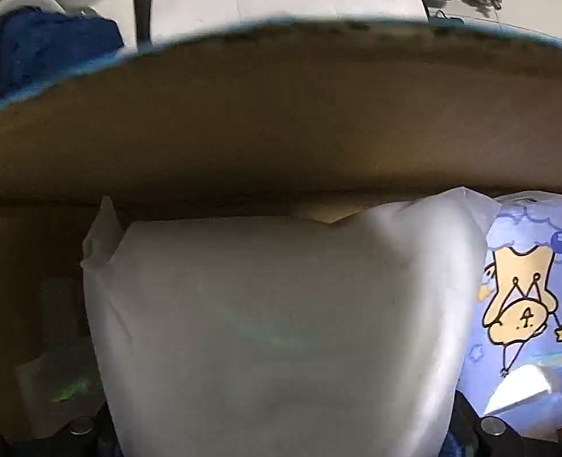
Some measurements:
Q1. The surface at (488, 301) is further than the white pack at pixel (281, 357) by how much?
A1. Estimated 33 millimetres.

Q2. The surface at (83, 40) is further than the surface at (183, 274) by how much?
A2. Estimated 354 millimetres.

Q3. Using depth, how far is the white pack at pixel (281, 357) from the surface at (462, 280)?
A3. Straight line: 43 millimetres.

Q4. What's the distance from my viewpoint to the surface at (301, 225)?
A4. Roughly 81 millimetres.

